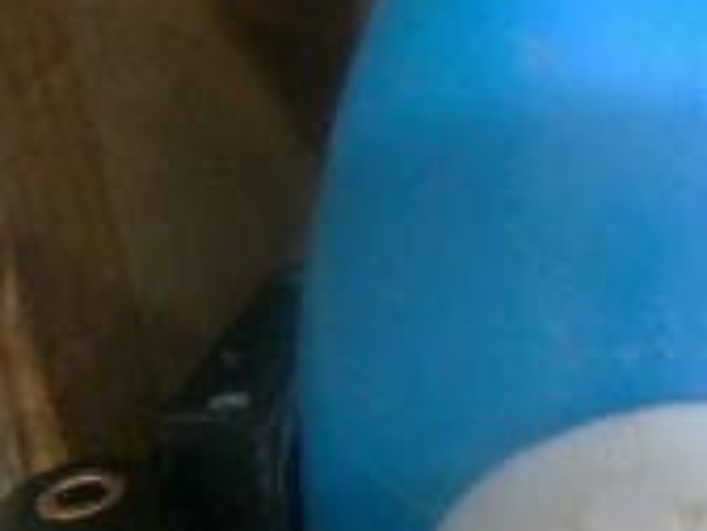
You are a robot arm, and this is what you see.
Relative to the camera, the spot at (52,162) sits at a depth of 70 mm.
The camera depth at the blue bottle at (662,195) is 61 mm.
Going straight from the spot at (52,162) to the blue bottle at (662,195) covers 43 mm.
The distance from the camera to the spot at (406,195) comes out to 69 mm.
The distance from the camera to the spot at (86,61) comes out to 76 mm.
